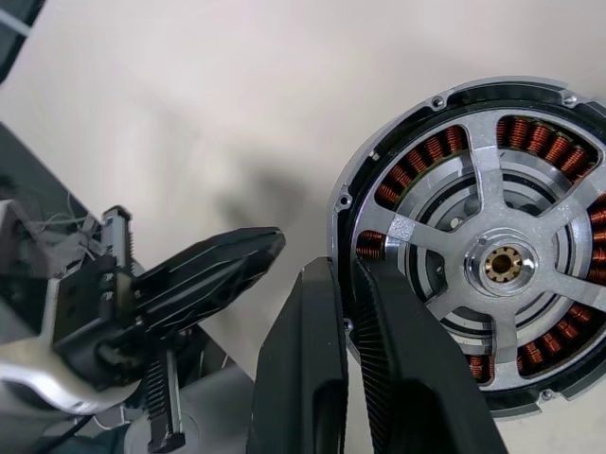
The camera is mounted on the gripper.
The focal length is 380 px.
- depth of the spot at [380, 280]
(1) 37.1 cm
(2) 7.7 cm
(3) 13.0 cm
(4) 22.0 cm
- 2
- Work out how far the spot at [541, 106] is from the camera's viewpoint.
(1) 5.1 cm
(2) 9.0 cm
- 2
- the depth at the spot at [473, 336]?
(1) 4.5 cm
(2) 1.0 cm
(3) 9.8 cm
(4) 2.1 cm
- 3
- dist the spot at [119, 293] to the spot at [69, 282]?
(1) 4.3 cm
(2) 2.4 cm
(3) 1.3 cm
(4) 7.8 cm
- 2
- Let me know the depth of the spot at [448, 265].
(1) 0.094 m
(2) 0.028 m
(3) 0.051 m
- 1
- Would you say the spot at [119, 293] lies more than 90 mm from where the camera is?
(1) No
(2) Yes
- 2
